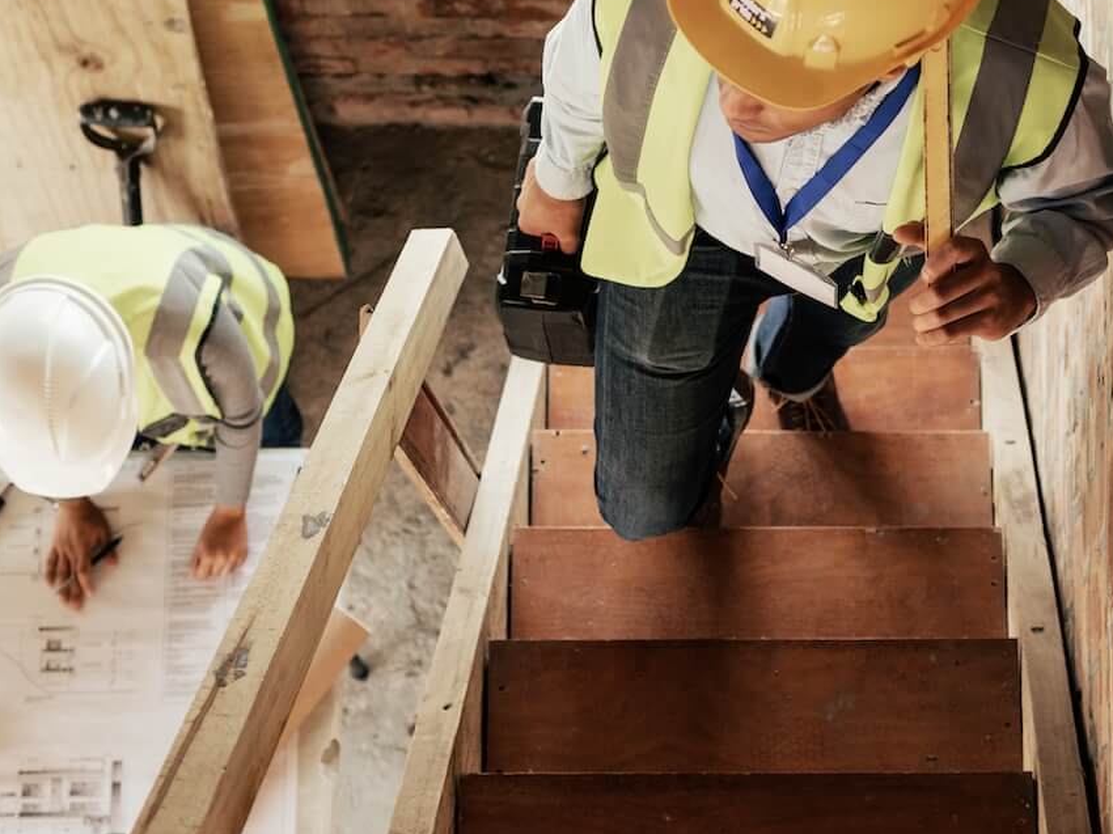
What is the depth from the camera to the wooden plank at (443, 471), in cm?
396.7
